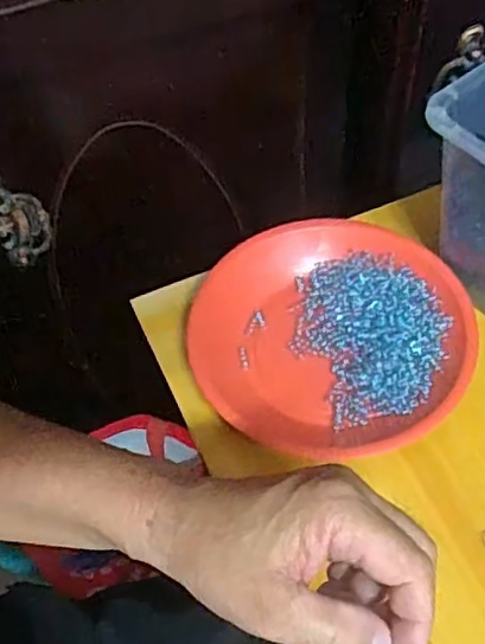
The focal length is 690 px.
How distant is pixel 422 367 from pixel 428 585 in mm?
224

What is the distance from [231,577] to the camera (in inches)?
10.67

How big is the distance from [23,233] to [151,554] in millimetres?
343

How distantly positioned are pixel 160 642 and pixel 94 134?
35.9 centimetres

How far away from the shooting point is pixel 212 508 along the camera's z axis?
0.291 metres

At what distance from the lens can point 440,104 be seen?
0.443m

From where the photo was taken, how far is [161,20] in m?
0.473

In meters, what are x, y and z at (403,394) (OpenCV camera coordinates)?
(0.112, 0.053, 0.466)

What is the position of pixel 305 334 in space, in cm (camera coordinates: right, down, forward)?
(4.7, 1.3, 51.2)

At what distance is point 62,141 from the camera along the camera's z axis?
0.523 meters

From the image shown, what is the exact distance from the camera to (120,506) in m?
0.305

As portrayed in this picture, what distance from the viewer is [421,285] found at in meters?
0.517

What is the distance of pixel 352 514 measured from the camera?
10.87 inches

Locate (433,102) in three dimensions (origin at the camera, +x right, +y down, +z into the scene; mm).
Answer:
(118, -130, 441)

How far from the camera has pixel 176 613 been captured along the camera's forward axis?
1.426 feet

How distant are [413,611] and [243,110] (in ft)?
1.343

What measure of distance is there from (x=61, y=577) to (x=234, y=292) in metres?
0.240

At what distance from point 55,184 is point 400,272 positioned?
0.267 meters
